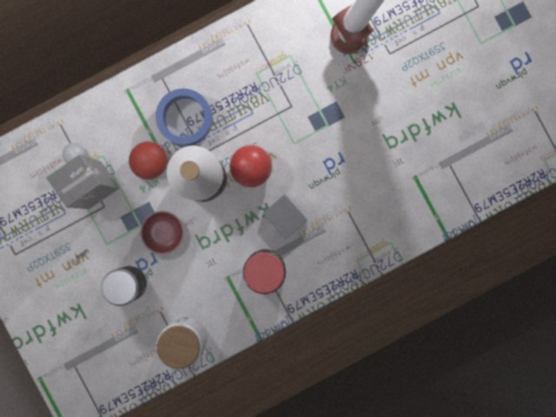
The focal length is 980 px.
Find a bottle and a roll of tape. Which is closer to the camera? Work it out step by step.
Bottle: at (196, 175), depth ≈ 153.3 cm
Roll of tape: at (163, 110), depth ≈ 180.3 cm
Comparison: 153.3 < 180.3
Closer to the camera: bottle
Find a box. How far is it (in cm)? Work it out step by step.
Pixel: (285, 216)
Endpoints: (274, 204), (296, 229)
Size in the image = √((296 − 274)² + (229 − 204)²) = 33 px
Actual size ≈ 6.1 cm
Depth = focal length × actual size / size in the image = 980 × 6.1 / 33 = 181.2 cm
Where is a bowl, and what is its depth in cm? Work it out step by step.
Pixel: (162, 232)
Endpoints: (162, 211), (162, 254)
Size in the image = 254 − 211 = 43 px
Actual size ≈ 7.9 cm
Depth = focal length × actual size / size in the image = 980 × 7.9 / 43 = 180.0 cm
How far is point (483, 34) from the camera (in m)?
1.848
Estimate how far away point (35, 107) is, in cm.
266.3
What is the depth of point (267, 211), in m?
1.819
